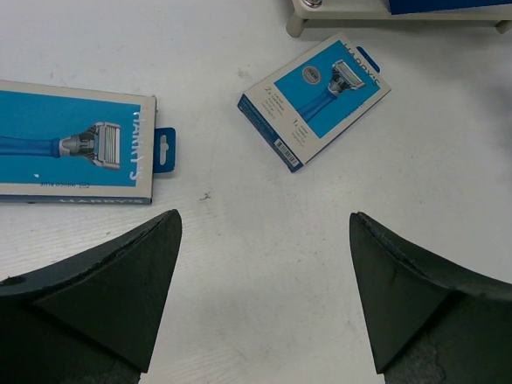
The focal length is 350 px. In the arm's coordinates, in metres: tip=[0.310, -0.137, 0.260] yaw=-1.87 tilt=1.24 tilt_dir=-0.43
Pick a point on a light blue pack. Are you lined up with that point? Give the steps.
Light blue pack: at (76, 145)
Spot straight below the gripper: (198, 262)
Error right in the picture: about -0.130 m
Error up in the picture: about 0.101 m
Picture right, in the arm's axes = (cos(yaw), sin(yaw)) = (cos(-1.87), sin(-1.87)) = (-0.295, -0.956)
Picture up, in the arm's axes = (-sin(yaw), cos(yaw)) = (0.956, -0.295)
Move = error right * picture right + error up * picture up = -0.130 * (-0.295, -0.956) + 0.101 * (0.956, -0.295) = (0.135, 0.094) m
Goal = tip + move = (0.310, -0.137) + (0.135, 0.094) = (0.445, -0.043) m
Distance to move = sqrt(0.135^2 + 0.094^2) = 0.165 m
Lined up (within 0.02 m)? 0.165 >= 0.02, so no
